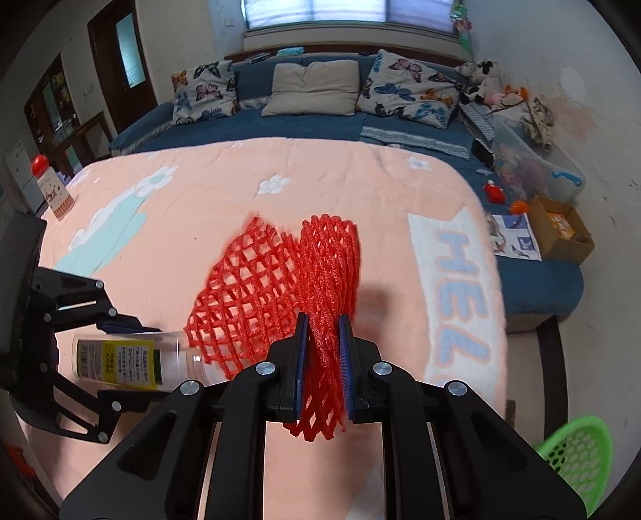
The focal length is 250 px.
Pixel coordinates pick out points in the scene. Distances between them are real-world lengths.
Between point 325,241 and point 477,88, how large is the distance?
1676mm

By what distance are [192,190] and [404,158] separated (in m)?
0.336

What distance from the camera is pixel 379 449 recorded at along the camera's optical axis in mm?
134

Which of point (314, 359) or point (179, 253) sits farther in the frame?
point (179, 253)

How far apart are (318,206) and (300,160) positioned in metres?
0.117

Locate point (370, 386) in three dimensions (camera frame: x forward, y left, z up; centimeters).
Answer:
(7.2, -1.6, -4.2)

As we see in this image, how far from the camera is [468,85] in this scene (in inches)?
43.44

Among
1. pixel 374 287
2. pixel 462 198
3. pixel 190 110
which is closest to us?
pixel 374 287

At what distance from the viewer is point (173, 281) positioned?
231mm

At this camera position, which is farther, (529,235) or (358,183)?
(529,235)

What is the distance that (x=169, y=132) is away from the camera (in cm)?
145.3

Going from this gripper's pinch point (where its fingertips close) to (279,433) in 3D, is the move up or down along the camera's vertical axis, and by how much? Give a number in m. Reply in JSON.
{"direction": "down", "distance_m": 0.091}

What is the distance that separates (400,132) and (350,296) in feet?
4.120

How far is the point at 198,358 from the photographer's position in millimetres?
137

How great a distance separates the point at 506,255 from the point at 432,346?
0.625 m

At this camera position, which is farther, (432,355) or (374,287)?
(374,287)

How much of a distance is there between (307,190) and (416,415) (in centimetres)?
29.2

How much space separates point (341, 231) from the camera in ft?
0.469

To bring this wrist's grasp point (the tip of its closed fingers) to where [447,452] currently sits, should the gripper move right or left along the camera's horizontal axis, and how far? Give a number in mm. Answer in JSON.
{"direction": "right", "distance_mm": 34}

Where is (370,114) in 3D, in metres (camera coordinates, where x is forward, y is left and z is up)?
(1.297, -0.289, 0.872)

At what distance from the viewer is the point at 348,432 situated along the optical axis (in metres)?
0.144

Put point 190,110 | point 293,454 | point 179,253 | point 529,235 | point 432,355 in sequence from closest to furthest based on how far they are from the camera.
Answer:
1. point 293,454
2. point 432,355
3. point 179,253
4. point 529,235
5. point 190,110

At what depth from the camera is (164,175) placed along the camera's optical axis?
37.8cm

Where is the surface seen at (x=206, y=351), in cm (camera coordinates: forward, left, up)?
(13.4, 7.2, -5.8)

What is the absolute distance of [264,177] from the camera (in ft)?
1.107

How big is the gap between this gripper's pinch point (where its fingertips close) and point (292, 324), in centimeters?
1.7

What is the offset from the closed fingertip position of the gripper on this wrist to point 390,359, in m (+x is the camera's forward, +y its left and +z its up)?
(0.048, -0.052, -0.043)
